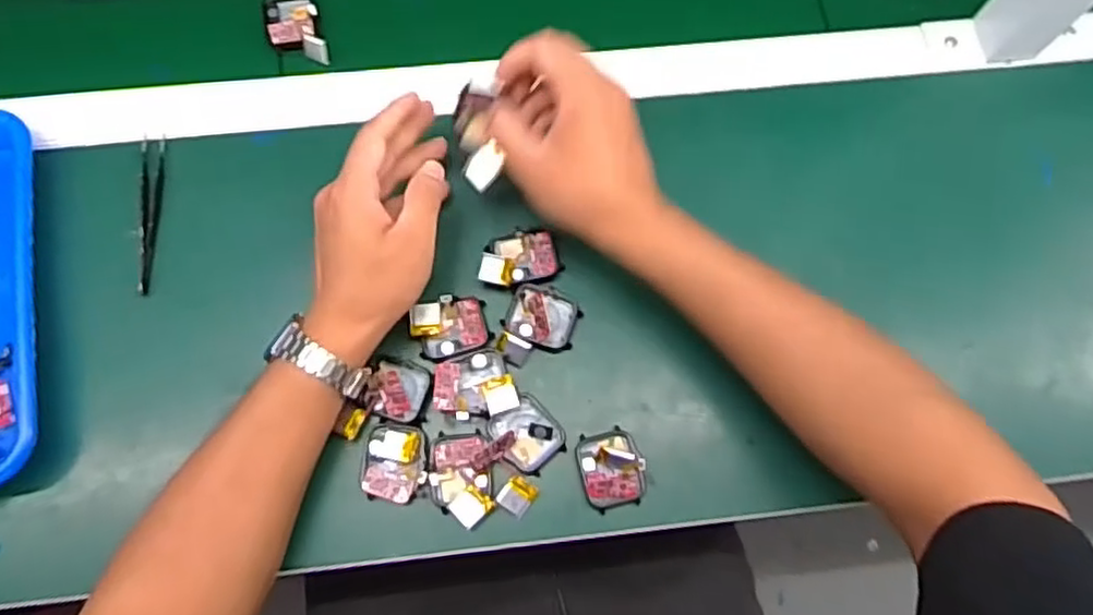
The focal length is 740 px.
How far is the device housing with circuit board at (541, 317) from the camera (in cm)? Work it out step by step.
Edges: (510, 304), (573, 330)
Physical size parallel to the image plane: about 4.5 cm
Size in pixels = sqrt((573 - 510)^2 + (330 - 304)^2) = 68 px
Depth = focal length * physical size / size in pixels = 740 * 4.5 / 68 = 49.0 cm
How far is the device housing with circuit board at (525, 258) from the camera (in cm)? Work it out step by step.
Edges: (477, 275), (560, 258)
Physical size parallel to the image plane: about 5.6 cm
Size in pixels = sqrt((560 - 477)^2 + (275 - 258)^2) = 85 px
Depth = focal length * physical size / size in pixels = 740 * 5.6 / 85 = 48.8 cm
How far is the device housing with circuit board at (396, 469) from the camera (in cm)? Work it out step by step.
Edges: (392, 424), (392, 503)
Physical size parallel to the image plane: about 4.9 cm
Size in pixels = 503 - 424 = 79 px
Depth = focal length * physical size / size in pixels = 740 * 4.9 / 79 = 45.9 cm
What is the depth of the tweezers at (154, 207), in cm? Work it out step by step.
Edges: (154, 140), (148, 295)
Physical size parallel to the image plane: about 10.5 cm
Size in pixels = sqrt((154 - 148)^2 + (295 - 140)^2) = 155 px
Depth = focal length * physical size / size in pixels = 740 * 10.5 / 155 = 50.1 cm
